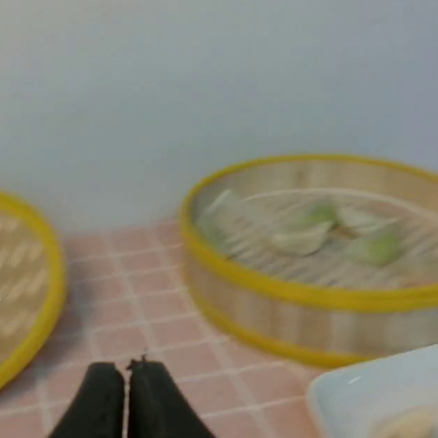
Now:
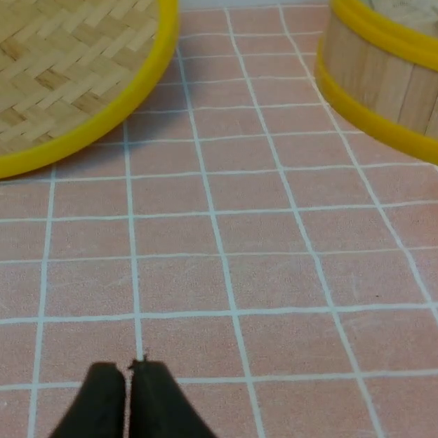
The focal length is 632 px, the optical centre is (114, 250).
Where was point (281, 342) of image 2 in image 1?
out of view
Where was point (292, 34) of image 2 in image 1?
[165, 247]
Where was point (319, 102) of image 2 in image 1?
[192, 311]
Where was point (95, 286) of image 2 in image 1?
out of view
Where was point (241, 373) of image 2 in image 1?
out of view
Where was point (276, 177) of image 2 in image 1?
hidden
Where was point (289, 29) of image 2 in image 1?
[162, 242]
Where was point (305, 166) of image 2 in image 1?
[188, 376]
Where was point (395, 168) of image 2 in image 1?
[258, 370]
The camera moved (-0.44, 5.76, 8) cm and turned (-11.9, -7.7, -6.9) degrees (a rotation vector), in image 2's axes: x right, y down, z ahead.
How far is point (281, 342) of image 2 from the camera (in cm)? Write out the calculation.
Match in image 1: out of view, so can't triangulate
Depth ≈ 29.1 cm
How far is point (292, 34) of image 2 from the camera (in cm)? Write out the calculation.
Match in image 1: (165, 247)
Lens distortion: small
Corrected for the turn = (165, 247) rotated by (11.9, 7.7, 6.9) degrees = (262, 124)
Disparity in y = 124 − 34 = 90 px
Pixels from centre = 124 − 250 = -126 px
Depth = (focal length × move down − pixels from centre × move ahead) / disparity = (632 × 5.76 − (-126) × 8) / 90 = (3640.32 − (-1008)) / 90 = 4648.32 / 90 = 51.6 cm
